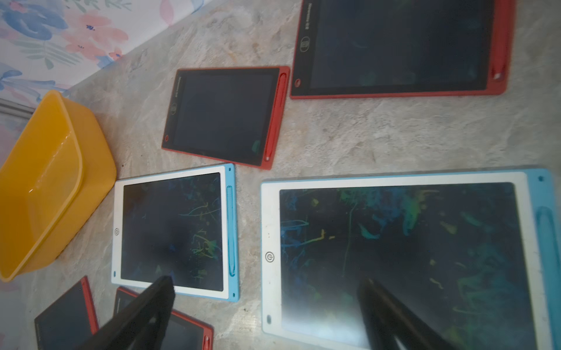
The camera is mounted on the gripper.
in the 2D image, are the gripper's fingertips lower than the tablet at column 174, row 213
yes
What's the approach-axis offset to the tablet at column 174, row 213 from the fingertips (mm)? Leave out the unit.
218
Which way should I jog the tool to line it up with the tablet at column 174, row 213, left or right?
left
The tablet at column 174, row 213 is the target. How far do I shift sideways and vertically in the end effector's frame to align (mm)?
left: 171; down: 125
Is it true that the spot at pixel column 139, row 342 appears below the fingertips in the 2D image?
yes
